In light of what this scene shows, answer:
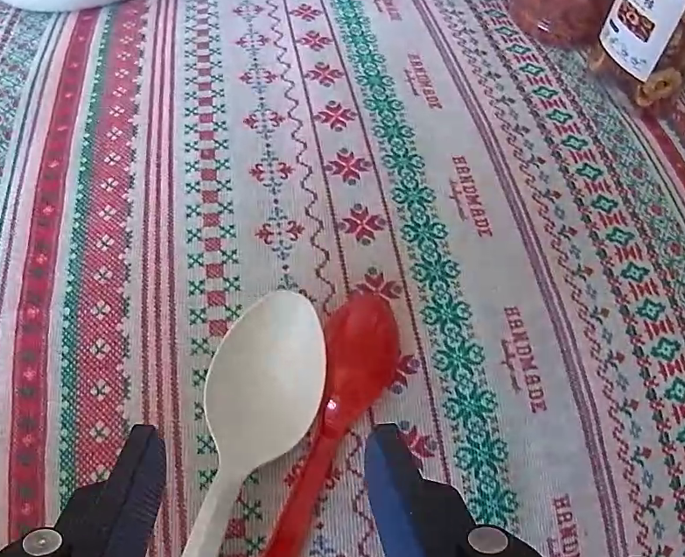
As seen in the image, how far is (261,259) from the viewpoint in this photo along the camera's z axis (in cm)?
19.6

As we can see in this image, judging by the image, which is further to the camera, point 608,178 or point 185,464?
point 608,178

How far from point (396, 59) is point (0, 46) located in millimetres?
231

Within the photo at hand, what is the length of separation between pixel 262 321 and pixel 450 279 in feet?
0.244

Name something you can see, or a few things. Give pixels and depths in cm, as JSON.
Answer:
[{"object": "striped tablecloth", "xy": [460, 201], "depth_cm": 21.9}, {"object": "white plastic spoon", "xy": [237, 455], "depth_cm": 15.2}]

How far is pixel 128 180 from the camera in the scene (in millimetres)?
210

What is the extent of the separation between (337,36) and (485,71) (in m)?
0.080

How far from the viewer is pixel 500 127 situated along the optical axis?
9.57 inches

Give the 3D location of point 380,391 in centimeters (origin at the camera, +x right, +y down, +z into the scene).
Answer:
(1.3, 3.7, 17.3)

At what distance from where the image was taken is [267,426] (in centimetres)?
15.8

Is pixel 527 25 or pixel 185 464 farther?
pixel 527 25

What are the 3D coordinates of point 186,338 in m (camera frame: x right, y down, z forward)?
(-0.053, 0.020, 0.178)

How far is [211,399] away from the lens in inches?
6.30

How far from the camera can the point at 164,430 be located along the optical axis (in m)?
0.161

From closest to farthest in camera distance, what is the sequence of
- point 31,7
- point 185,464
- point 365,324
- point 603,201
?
point 185,464 < point 365,324 < point 603,201 < point 31,7

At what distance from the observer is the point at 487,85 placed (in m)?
0.258

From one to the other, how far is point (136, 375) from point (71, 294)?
42mm

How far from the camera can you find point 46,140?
216mm
